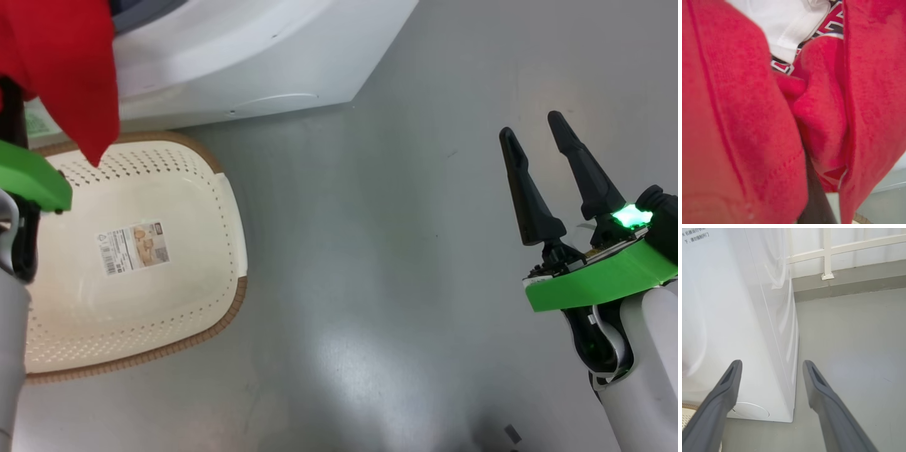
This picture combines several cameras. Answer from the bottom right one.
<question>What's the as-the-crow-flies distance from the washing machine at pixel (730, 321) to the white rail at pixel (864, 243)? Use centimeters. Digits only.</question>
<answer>86.9</answer>
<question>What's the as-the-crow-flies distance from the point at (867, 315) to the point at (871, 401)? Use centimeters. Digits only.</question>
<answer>41.1</answer>
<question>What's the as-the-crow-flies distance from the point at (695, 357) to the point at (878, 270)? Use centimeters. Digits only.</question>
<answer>98.2</answer>
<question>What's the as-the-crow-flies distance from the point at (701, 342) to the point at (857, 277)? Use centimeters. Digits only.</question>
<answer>87.1</answer>
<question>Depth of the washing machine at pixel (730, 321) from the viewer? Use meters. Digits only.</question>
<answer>0.186</answer>
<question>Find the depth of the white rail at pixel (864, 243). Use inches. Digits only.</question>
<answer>31.3</answer>
